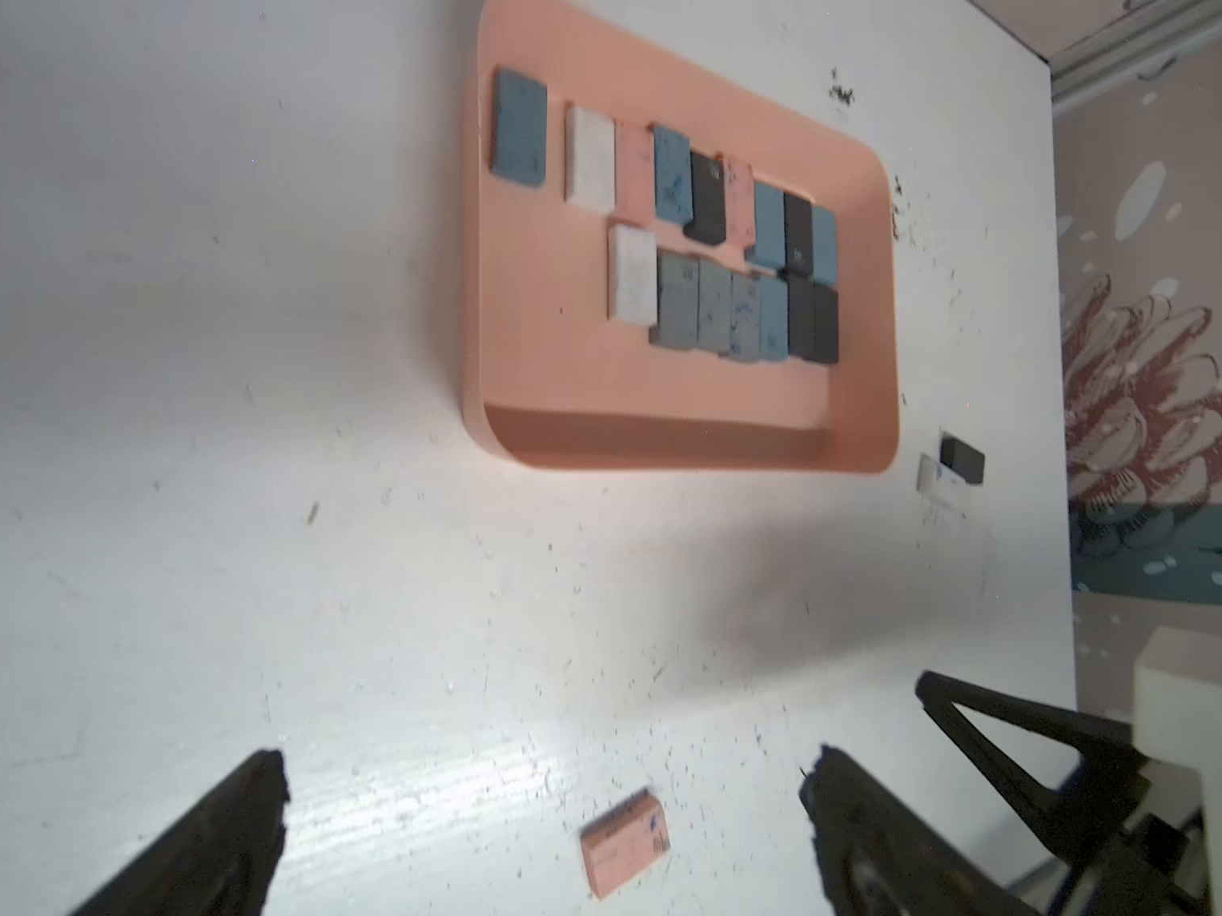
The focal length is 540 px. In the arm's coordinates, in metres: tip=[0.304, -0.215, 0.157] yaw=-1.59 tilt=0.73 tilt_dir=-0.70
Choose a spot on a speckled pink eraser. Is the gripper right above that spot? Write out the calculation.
Speckled pink eraser: at (624, 842)
Where the gripper would land: (372, 628)
Error right in the picture ≈ 0.118 m
Error up in the picture ≈ -0.106 m
Picture right, in the arm's axes = (cos(yaw), sin(yaw)) = (cos(-1.59), sin(-1.59)) = (-0.019, -1.000)
Picture up, in the arm's axes = (-sin(yaw), cos(yaw)) = (1.000, -0.019)
Move = error right * picture right + error up * picture up = 0.118 * (-0.019, -1.000) + (-0.106) * (1.000, -0.019) = (-0.108, -0.116) m
Goal = tip + move = (0.304, -0.215) + (-0.108, -0.116) = (0.196, -0.331) m
Length of the move = sqrt((-0.108)^2 + (-0.116)^2) = 0.158 m
Lined up (within 0.02 m)? 0.158 >= 0.02, so no
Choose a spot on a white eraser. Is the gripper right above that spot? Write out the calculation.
White eraser: at (592, 131)
Where the gripper would land: (372, 628)
Error right in the picture ≈ 0.099 m
Error up in the picture ≈ 0.221 m
Picture right, in the arm's axes = (cos(yaw), sin(yaw)) = (cos(-1.59), sin(-1.59)) = (-0.019, -1.000)
Picture up, in the arm's axes = (-sin(yaw), cos(yaw)) = (1.000, -0.019)
Move = error right * picture right + error up * picture up = 0.099 * (-0.019, -1.000) + 0.221 * (1.000, -0.019) = (0.219, -0.103) m
Goal = tip + move = (0.304, -0.215) + (0.219, -0.103) = (0.523, -0.318) m
Length of the move = sqrt(0.219^2 + (-0.103)^2) = 0.242 m
Lined up (within 0.02 m)? 0.242 >= 0.02, so no
